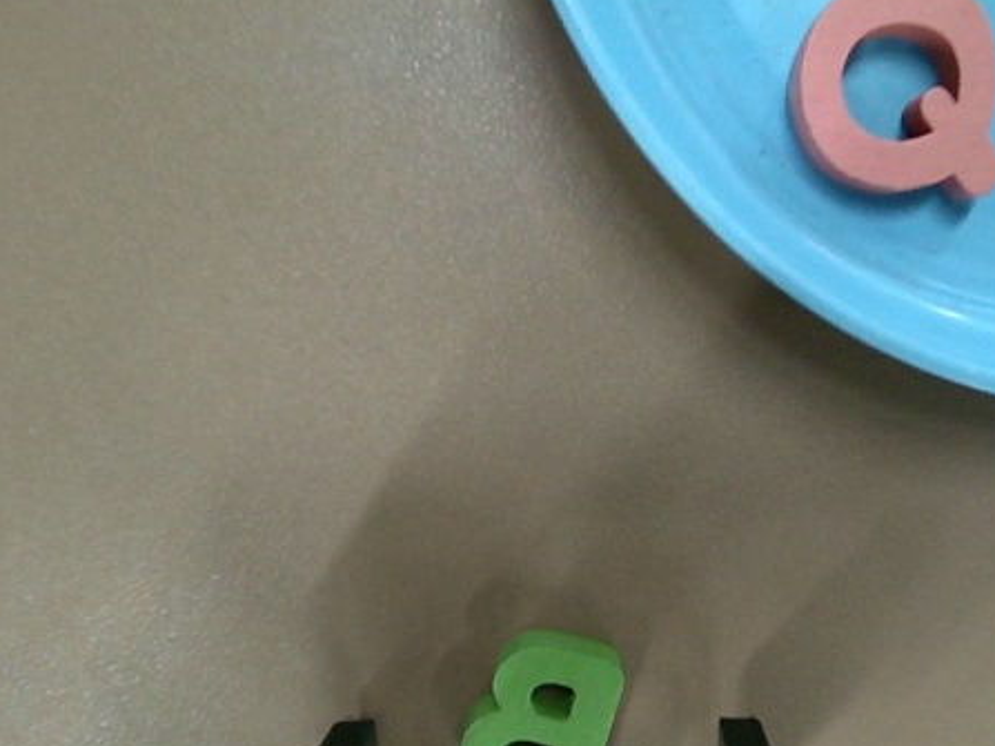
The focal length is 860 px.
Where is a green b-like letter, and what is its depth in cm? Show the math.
Pixel: (537, 738)
Edges: (480, 702), (605, 741)
Size in the image = √((605 − 480)² + (741 − 702)²) = 131 px
Actual size ≈ 2.3 cm
Distance = focal length × actual size / size in the image = 860 × 2.3 / 131 = 15.1 cm
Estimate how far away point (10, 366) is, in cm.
14.3
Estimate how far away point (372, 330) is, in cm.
14.6
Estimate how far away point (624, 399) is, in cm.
15.0
